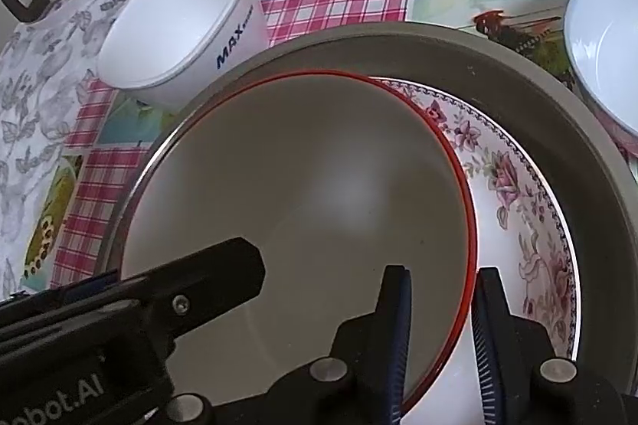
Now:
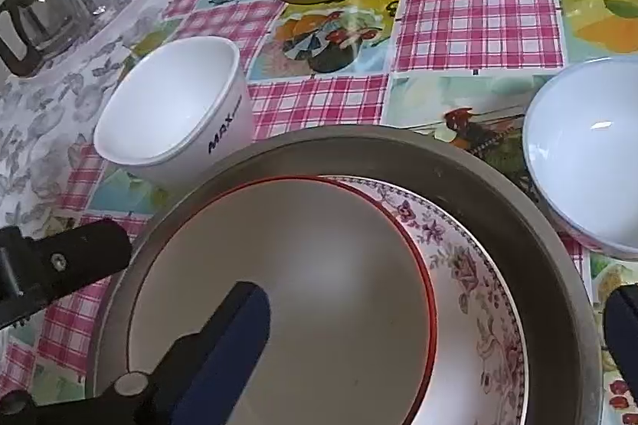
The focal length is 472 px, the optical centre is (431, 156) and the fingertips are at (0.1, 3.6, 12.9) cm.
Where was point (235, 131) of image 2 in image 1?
[246, 44]
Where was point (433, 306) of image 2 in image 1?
[471, 215]
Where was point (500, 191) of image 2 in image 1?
[543, 88]
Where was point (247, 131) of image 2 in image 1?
[260, 43]
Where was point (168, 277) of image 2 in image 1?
[169, 196]
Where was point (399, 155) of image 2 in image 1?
[427, 54]
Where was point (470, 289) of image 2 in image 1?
[510, 200]
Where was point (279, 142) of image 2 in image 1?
[293, 45]
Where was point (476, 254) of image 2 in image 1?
[517, 159]
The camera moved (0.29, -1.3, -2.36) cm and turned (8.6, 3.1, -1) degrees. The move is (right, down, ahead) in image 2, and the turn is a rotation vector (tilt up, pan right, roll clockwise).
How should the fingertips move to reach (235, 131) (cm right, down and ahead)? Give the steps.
Same point in image 1: (246, 44)
Lens distortion: too large to triangulate
Depth ≈ 27.9 cm
Right of the camera ≈ -12.4 cm
Down from the camera ≈ -1.6 cm
From the fingertips = (right, down, depth) - fingertips = (-12.4, -1.6, 27.9) - (0.1, 3.6, 12.9) = (-12.5, -5.2, 15.0) cm
Between the fingers? no
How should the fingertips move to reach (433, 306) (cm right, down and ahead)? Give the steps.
Same point in image 1: (471, 215)
Lens distortion: too large to triangulate
Depth ≈ 12.7 cm
Right of the camera ≈ 0.0 cm
Down from the camera ≈ 4.2 cm
From the fingertips = (right, down, depth) - fingertips = (0.0, 4.2, 12.7) - (0.1, 3.6, 12.9) = (-0.1, 0.6, -0.2) cm
Between the fingers? yes
